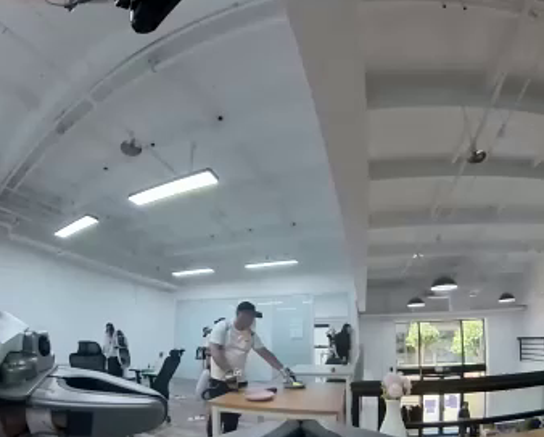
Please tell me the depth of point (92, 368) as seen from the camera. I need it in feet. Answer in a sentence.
The distance between the lens and point (92, 368) is 7.2 ft.

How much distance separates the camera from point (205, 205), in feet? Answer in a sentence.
Looking through the camera, point (205, 205) is about 15.8 ft away.

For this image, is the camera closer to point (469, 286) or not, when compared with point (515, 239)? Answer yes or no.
No

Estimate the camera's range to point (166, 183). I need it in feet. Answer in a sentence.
The depth at point (166, 183) is 8.9 ft.

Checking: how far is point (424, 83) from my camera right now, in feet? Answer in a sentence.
The distance from the camera to point (424, 83) comes out to 7.6 ft.

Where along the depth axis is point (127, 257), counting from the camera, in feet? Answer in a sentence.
Judging by eye, point (127, 257) is 19.2 ft from the camera.

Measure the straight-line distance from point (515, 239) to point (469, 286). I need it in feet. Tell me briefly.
Straight-line distance, point (515, 239) to point (469, 286): 6.2 ft.

